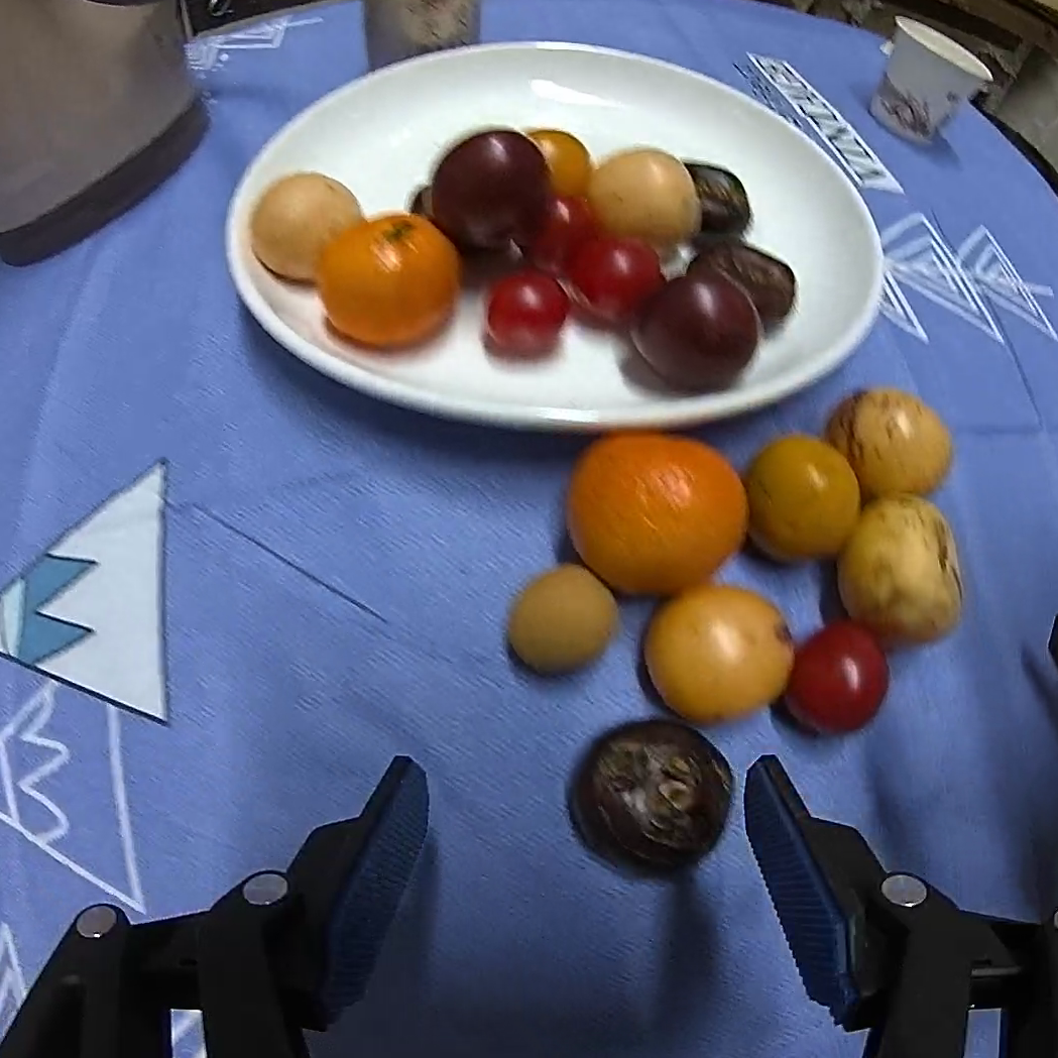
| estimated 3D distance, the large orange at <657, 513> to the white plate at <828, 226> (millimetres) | 184 |
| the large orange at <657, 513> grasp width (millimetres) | 47 |
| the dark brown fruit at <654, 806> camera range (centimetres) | 15 |
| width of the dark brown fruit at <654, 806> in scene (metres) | 0.04 |
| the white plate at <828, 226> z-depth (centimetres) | 22 |
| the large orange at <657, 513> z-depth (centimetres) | 15 |
